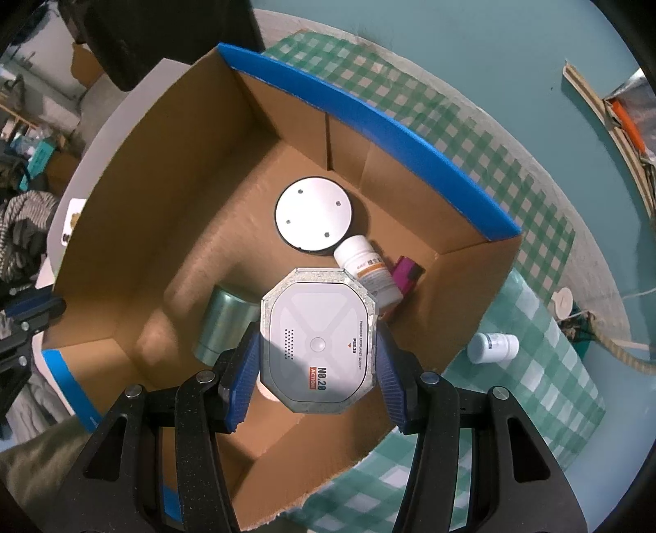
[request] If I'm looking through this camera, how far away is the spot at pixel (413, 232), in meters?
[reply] 0.203
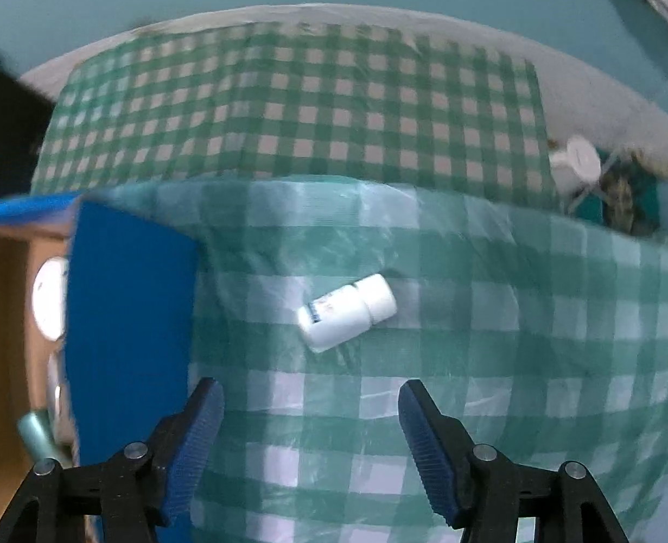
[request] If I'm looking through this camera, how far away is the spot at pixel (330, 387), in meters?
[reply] 0.192
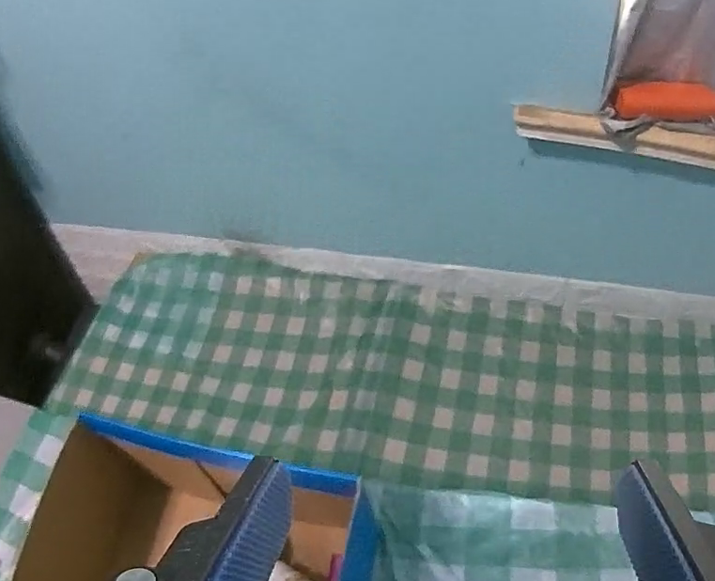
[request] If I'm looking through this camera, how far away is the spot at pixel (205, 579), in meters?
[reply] 0.079
